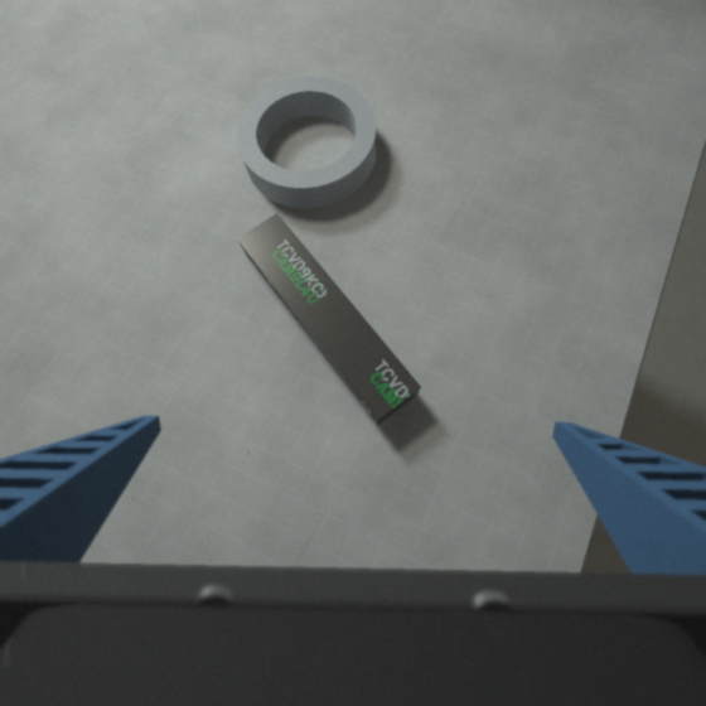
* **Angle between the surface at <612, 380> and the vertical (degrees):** 90
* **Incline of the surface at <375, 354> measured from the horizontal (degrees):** 0
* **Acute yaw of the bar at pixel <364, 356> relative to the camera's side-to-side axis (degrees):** 53
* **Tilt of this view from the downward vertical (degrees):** 18
